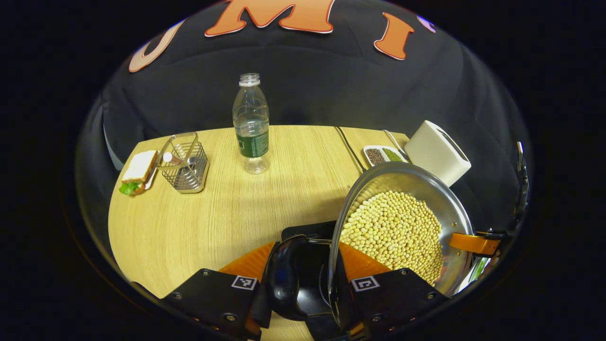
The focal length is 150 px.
* **pixel x=343, y=265 z-depth:** 8.6 cm
* **distance between pixel x=399, y=226 and pixel x=358, y=223:** 6.9 cm
* **deeper of pixel x=380, y=177 and pixel x=349, y=254:** pixel x=380, y=177
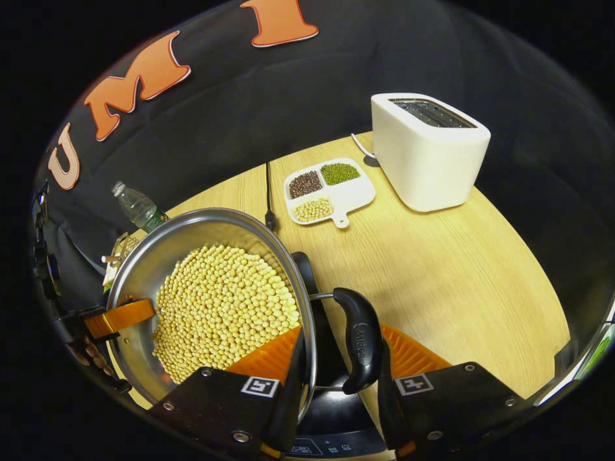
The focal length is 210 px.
* **pixel x=198, y=216 z-depth:** 19.3 cm
* **distance between pixel x=190, y=270 and pixel x=302, y=338:** 17.0 cm
* **deeper of pixel x=225, y=265 and pixel x=302, y=338:** pixel x=225, y=265
